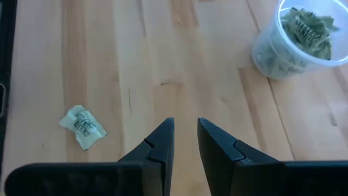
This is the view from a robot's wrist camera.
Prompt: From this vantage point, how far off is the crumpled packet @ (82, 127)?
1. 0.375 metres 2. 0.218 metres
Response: 2. 0.218 metres

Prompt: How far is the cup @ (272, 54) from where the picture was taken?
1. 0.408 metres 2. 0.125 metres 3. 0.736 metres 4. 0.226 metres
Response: 4. 0.226 metres

